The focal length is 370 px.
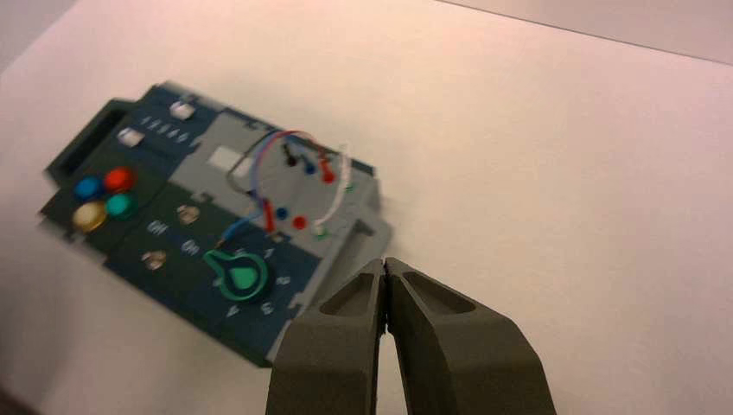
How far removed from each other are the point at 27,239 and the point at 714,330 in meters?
0.810

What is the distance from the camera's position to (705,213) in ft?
1.361

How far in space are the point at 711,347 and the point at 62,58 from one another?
0.972 m

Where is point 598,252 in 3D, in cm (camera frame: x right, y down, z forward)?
(26.2, 4.9, 40.8)

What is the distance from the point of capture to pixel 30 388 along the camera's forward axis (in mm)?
407

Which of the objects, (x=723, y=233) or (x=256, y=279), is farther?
(x=723, y=233)

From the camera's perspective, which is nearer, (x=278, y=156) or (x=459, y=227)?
(x=278, y=156)

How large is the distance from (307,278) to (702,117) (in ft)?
1.737

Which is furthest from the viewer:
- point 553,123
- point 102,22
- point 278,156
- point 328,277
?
point 102,22

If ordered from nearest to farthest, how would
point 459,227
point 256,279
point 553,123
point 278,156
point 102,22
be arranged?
point 256,279
point 278,156
point 459,227
point 553,123
point 102,22

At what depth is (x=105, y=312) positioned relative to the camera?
0.431 metres

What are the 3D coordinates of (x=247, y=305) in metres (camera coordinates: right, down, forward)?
(-0.105, 0.088, 0.332)

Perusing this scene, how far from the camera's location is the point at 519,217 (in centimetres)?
43.2

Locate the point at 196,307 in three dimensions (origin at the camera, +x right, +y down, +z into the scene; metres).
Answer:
(-0.153, 0.090, 0.336)

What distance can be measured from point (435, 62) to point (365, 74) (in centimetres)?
10.4

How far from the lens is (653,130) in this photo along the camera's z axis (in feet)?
1.515

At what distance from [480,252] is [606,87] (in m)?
0.300

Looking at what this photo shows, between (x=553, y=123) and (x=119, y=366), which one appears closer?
(x=119, y=366)

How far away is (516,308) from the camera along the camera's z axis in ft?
1.288

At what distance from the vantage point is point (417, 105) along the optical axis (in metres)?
0.509

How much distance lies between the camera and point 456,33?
557 millimetres

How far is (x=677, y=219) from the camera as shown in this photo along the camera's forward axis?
415mm

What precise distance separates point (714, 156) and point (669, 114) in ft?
0.236
